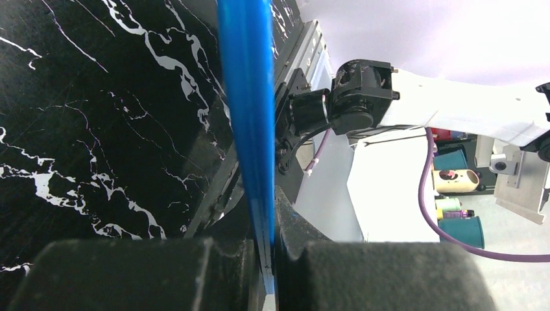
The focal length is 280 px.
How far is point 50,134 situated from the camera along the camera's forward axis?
16.0cm

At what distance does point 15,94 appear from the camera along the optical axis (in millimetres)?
148

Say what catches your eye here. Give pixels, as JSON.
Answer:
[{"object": "blue strip", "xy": [250, 116]}]

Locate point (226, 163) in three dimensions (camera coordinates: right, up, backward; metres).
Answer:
(-0.047, -0.006, -0.299)

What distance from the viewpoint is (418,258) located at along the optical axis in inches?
1.28

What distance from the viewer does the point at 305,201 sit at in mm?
466

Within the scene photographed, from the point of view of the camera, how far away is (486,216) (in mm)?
2408

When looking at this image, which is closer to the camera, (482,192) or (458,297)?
(458,297)

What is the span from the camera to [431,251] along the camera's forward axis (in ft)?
0.109

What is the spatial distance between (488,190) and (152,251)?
325.7 cm

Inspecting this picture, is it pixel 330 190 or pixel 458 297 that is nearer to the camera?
pixel 458 297

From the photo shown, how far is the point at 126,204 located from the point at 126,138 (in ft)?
0.155

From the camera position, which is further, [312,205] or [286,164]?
[312,205]

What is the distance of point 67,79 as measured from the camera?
0.562ft

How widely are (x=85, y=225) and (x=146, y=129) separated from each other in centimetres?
8.0

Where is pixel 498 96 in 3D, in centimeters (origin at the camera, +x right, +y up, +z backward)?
(28.8, 7.7, -34.8)

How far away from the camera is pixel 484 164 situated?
0.768 metres
